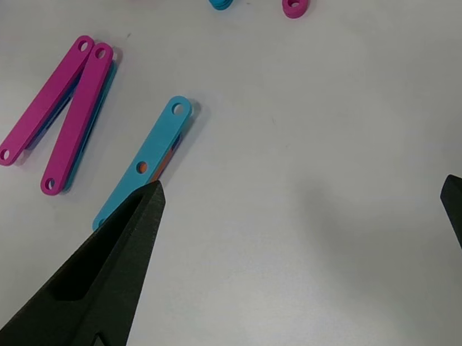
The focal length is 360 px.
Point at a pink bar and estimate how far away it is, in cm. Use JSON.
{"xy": [30, 123], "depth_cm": 29.8}
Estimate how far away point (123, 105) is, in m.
0.29
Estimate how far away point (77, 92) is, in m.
0.29
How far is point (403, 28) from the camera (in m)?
0.24
